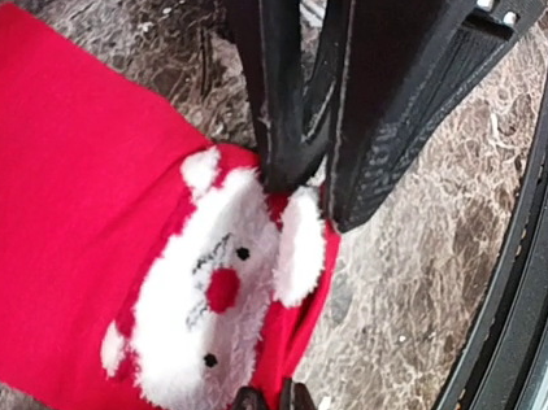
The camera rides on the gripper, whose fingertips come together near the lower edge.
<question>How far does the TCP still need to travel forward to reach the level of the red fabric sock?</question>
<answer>2.0 cm.</answer>
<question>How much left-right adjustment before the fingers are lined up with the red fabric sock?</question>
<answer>4.0 cm left.</answer>
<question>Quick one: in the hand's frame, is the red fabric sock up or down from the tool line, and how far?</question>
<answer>2.5 cm up.</answer>
